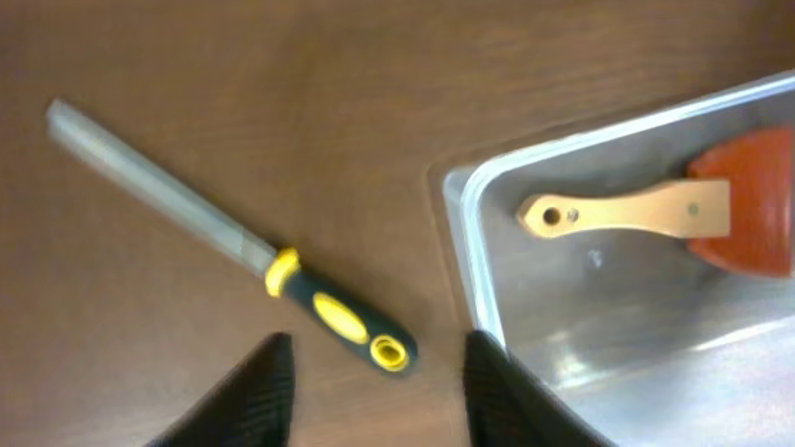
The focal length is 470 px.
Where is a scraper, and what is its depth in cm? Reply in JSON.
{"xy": [667, 209], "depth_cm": 27.9}
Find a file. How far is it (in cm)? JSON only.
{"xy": [193, 209], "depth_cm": 27.6}
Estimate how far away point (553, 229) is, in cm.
27.8
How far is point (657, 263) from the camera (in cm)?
30.0
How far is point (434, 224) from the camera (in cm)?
28.8
